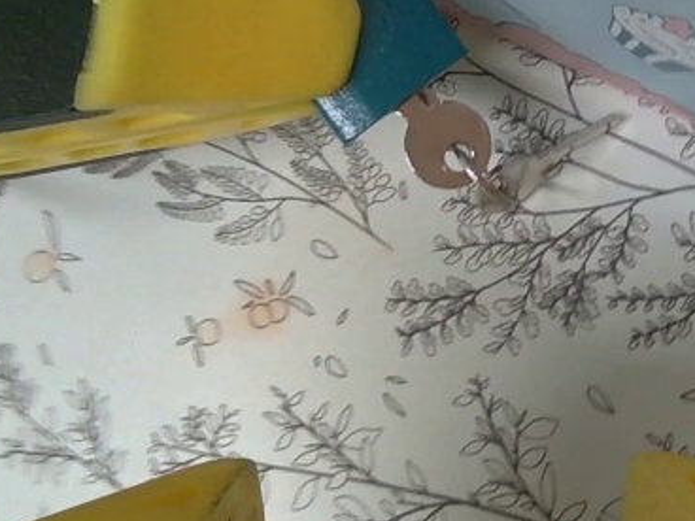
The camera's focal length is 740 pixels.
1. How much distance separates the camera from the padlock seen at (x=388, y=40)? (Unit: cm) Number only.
10.8
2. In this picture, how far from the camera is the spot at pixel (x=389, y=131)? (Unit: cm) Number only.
15.1
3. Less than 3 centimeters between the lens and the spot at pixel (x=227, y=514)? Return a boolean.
False
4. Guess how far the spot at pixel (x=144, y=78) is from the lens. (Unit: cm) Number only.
8.6
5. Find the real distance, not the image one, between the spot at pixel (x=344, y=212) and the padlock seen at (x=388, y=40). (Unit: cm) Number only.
4.9
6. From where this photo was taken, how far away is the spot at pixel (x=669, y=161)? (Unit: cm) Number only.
12.5
